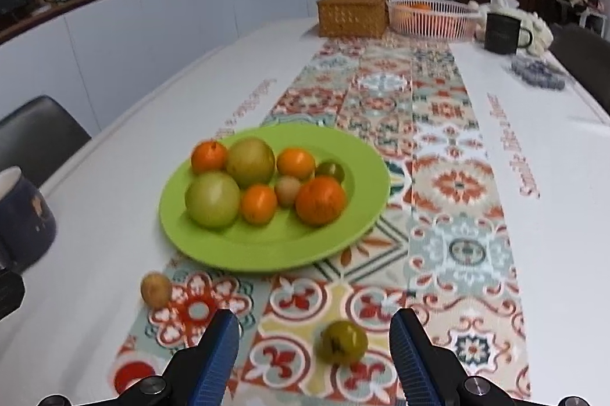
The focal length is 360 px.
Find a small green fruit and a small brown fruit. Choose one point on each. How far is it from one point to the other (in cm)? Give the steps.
Small green fruit: pixel (343, 341), depth ≈ 20.5 cm
Small brown fruit: pixel (156, 288), depth ≈ 24.7 cm
Gap across the image ≈ 13.7 cm
Depth gap = 24.7 - 20.5 = 4.2 cm
Distance = sqrt(gap across the image^2 + depth gap^2) = sqrt(13.7^2 + 4.2^2) = 14.3 cm
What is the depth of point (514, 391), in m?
0.188
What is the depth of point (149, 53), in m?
1.203
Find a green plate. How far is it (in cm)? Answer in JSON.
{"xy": [356, 221], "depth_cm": 29.0}
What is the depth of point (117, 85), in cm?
108.2
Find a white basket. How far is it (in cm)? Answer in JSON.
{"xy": [431, 17], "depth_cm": 74.0}
